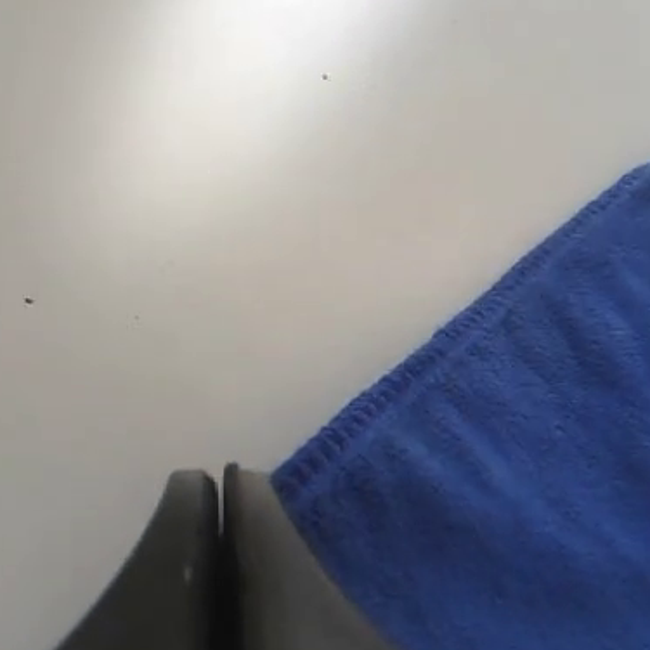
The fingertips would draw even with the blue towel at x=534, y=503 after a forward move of 7.0 centimetres.
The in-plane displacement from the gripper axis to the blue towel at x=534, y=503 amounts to 7.5 centimetres to the right and 4.2 centimetres down.
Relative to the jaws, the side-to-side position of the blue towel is 7.5 centimetres to the right.
